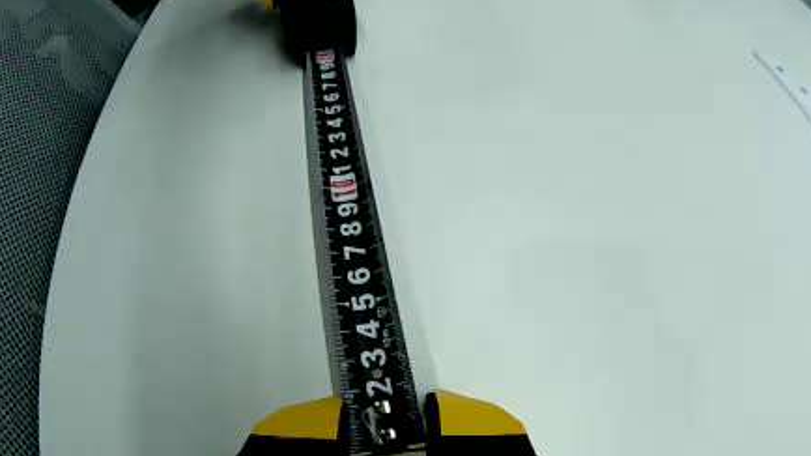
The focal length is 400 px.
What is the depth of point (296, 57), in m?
0.23
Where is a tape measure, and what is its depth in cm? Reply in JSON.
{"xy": [367, 341], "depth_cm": 12.4}
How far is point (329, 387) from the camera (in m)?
0.13
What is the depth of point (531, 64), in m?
0.22
